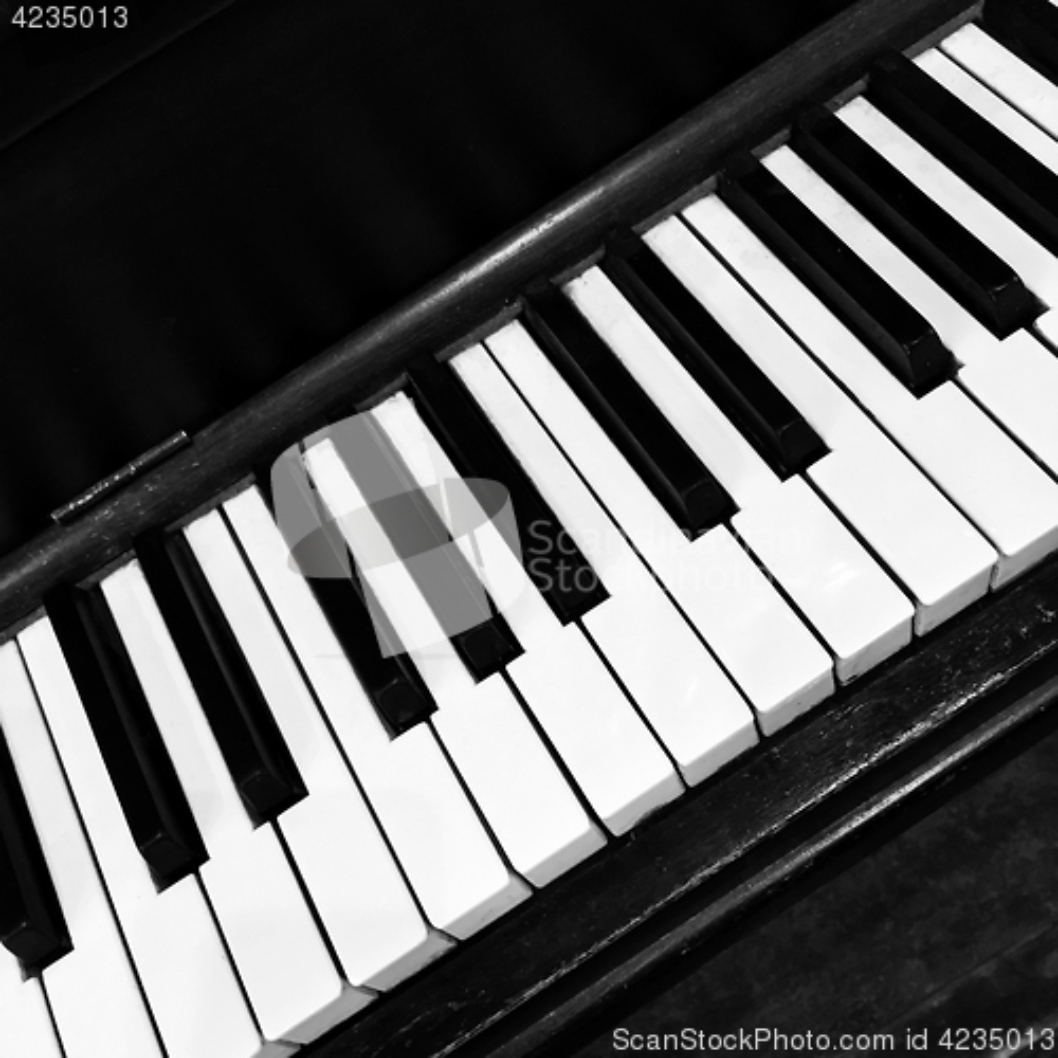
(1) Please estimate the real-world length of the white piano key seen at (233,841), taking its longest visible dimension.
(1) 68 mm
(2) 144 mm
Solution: 2
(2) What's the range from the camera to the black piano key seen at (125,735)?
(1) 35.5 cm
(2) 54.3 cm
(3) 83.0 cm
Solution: 2
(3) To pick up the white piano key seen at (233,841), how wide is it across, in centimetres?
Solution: 2.4 cm
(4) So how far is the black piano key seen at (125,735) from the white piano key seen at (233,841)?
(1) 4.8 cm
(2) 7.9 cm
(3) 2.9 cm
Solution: 1
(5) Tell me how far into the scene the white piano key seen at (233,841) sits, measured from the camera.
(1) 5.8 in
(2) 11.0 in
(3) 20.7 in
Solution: 3
